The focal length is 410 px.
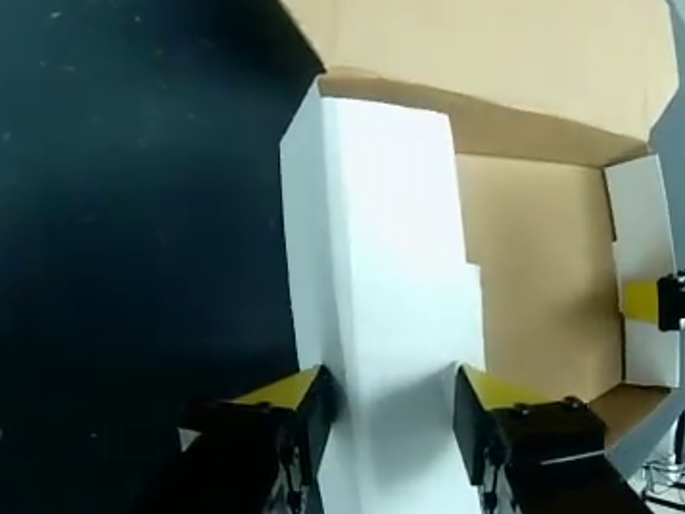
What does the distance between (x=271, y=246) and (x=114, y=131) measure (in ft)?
0.223

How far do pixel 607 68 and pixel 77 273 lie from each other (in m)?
0.233

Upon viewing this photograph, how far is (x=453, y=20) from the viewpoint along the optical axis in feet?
0.378

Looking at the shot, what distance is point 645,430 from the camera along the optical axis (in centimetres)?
21.8

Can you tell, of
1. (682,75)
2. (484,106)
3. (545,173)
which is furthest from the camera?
(682,75)

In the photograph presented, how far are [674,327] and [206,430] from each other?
21.4 cm

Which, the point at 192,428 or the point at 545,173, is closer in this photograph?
the point at 192,428

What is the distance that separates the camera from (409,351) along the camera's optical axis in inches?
4.17

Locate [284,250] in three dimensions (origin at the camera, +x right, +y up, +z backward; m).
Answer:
(-0.019, 0.002, -0.135)

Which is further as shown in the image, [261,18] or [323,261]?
[261,18]

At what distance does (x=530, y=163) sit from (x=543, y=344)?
0.296 ft

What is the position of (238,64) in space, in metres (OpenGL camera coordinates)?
(-0.040, 0.069, -0.132)

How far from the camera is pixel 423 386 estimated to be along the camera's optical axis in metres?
0.107

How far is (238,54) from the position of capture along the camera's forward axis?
13.2cm

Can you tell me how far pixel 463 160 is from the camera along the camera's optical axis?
166 mm

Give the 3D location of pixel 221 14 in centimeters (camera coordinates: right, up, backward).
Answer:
(-4.9, 9.1, -13.0)

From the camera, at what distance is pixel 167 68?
0.123 metres

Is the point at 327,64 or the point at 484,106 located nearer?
the point at 327,64

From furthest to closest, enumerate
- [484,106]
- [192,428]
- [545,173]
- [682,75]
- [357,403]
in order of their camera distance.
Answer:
1. [682,75]
2. [545,173]
3. [484,106]
4. [357,403]
5. [192,428]

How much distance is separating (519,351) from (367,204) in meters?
0.114

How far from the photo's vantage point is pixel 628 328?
197 mm

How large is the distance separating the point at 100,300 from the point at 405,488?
10.8 cm

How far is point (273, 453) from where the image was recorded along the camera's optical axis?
7.3 cm
